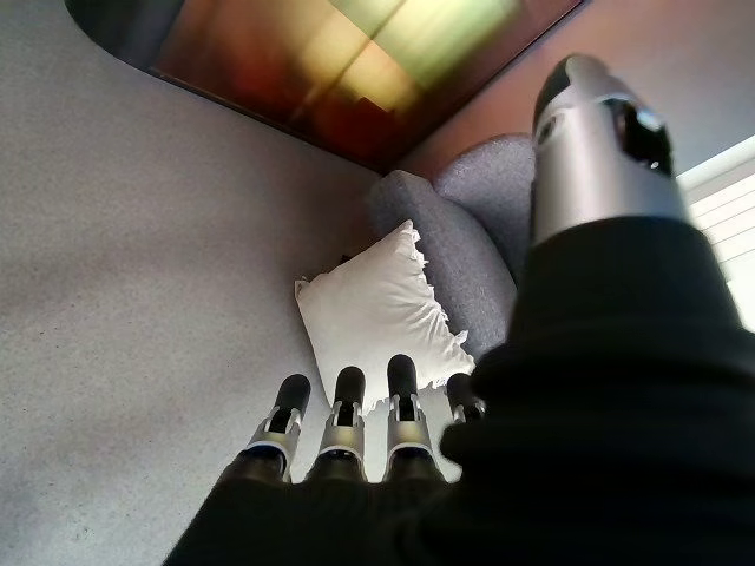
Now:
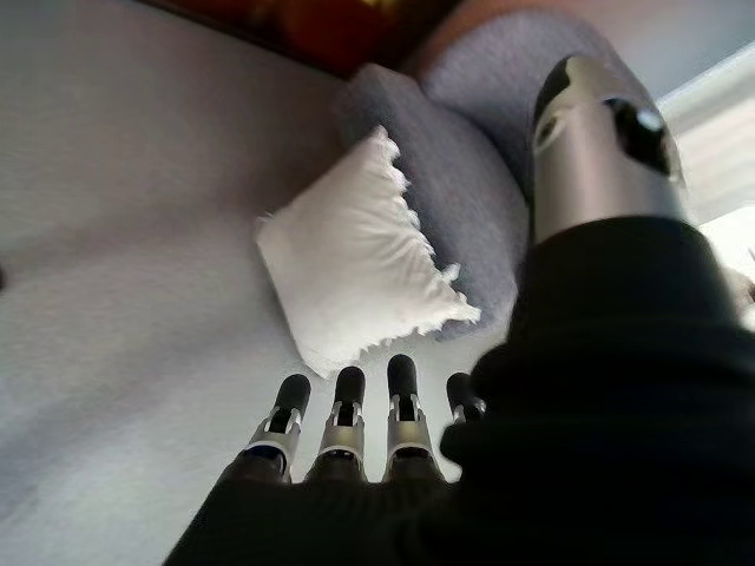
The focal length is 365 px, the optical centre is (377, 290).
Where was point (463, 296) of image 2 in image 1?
[471, 357]
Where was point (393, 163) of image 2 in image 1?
[416, 247]
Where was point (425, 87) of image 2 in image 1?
[436, 187]
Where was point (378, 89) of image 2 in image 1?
[404, 189]
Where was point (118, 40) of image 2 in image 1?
[197, 134]
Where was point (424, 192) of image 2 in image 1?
[440, 271]
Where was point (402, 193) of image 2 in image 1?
[423, 271]
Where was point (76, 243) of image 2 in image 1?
[163, 299]
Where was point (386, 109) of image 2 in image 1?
[410, 205]
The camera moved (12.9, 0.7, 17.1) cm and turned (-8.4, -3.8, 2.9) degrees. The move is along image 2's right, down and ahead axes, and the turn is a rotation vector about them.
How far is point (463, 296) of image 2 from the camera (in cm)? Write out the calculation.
Same point in image 1: (471, 357)
Lens distortion: small
Corrected for the turn = (471, 357) rotated by (8.4, 3.8, -2.9) degrees = (498, 298)
Disparity in x = 498 − 463 = 35 px
Pixels from centre = 498 − 377 = 121 px
Depth = (focal length × move right − pixels from centre × move ahead) ÷ disparity = (365 × 12.9 − 121 × 17.1) ÷ 35 = (4708.5 − 2069.1) ÷ 35 = 2639.4 ÷ 35 = 75.4 cm
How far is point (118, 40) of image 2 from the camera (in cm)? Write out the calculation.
Same point in image 1: (197, 134)
Lens distortion: small
Corrected for the turn = (197, 134) rotated by (8.4, 3.8, -2.9) degrees = (205, 82)
Disparity in x = 205 − 118 = 87 px
Pixels from centre = 205 − 377 = -172 px
Depth = (focal length × move right − pixels from centre × move ahead) ÷ disparity = (365 × 12.9 − (-172) × 17.1) ÷ 87 = (4708.5 − (-2941.2)) ÷ 87 = 7649.7 ÷ 87 = 87.9 cm
